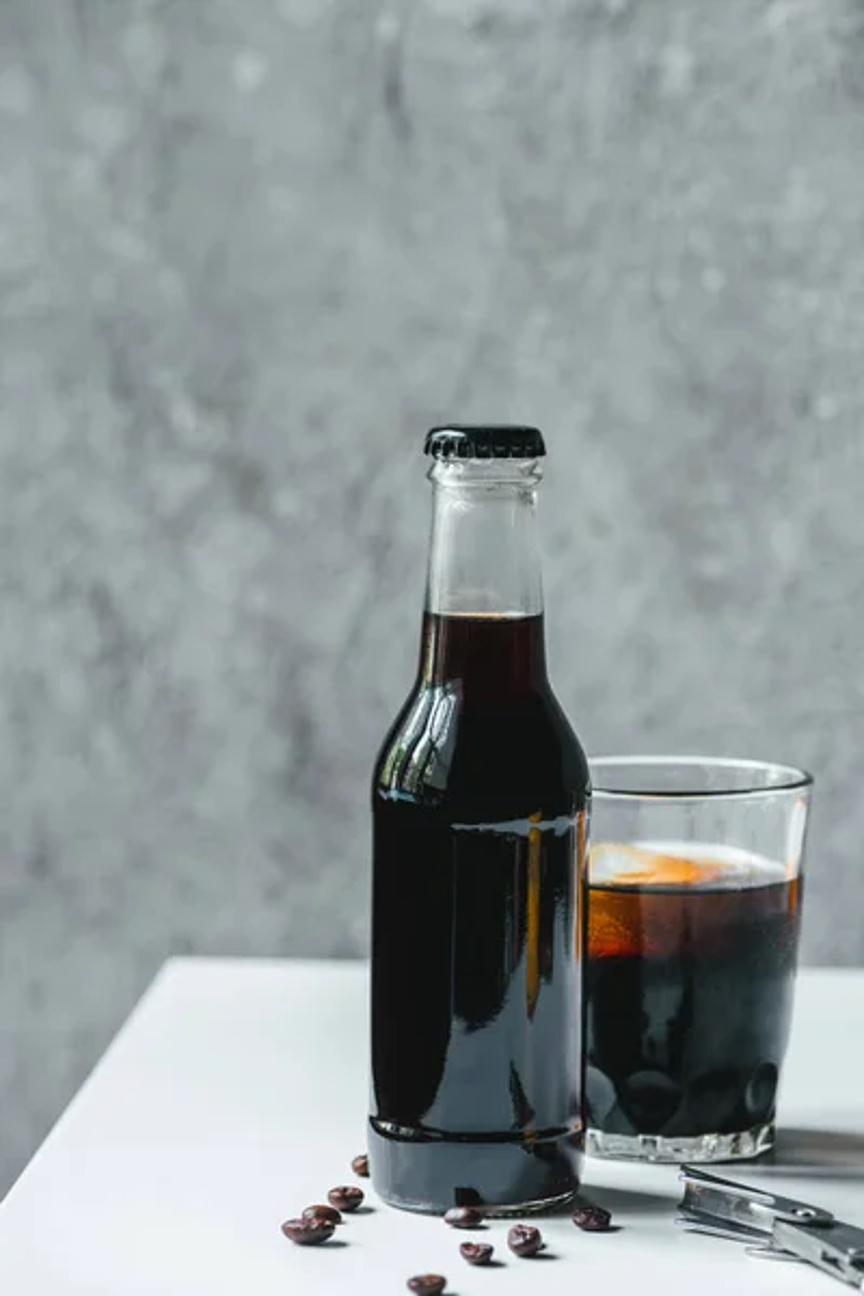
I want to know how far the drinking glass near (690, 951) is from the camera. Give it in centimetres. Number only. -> 88.9
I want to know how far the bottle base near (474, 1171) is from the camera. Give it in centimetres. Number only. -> 84.8
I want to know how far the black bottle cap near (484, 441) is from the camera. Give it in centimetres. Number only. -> 83.2
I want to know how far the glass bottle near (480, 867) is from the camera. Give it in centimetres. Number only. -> 84.1
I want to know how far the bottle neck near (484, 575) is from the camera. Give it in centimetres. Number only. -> 85.4
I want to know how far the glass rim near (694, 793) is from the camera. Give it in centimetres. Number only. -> 89.7
